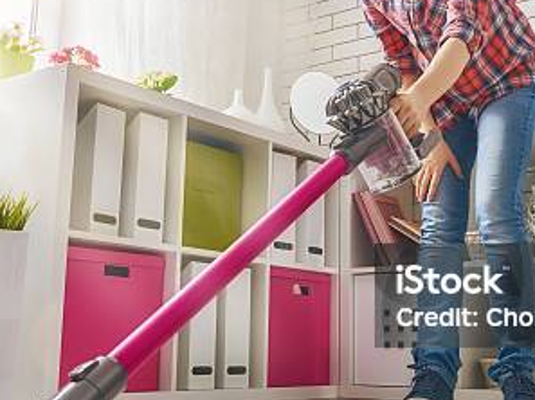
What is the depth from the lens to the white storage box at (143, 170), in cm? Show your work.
Edges: (148, 113), (142, 242)
Real size across the line of sight ≈ 33.7 cm
Size in the image = √((148 - 142)² + (242 - 113)²) = 129 px
Focal length ≈ 860 px
Distance from the camera = focal length × real size / size in the image = 860 × 33.7 / 129 = 224.7 cm
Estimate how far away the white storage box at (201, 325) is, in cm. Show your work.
Edges: (198, 260), (195, 390)
Real size across the line of sight ≈ 34.8 cm
Size in the image = √((198 - 195)² + (390 - 260)²) = 130 px
Distance from the camera = focal length × real size / size in the image = 860 × 34.8 / 130 = 230.2 cm
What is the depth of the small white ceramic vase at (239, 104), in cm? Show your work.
Edges: (223, 112), (254, 112)
Real size across the line of sight ≈ 10.2 cm
Size in the image = 254 - 223 = 31 px
Distance from the camera = focal length × real size / size in the image = 860 × 10.2 / 31 = 283.0 cm
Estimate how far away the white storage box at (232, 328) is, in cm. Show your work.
Edges: (244, 269), (243, 389)
Real size across the line of sight ≈ 33.5 cm
Size in the image = √((244 - 243)² + (389 - 269)²) = 120 px
Distance from the camera = focal length × real size / size in the image = 860 × 33.5 / 120 = 240.1 cm
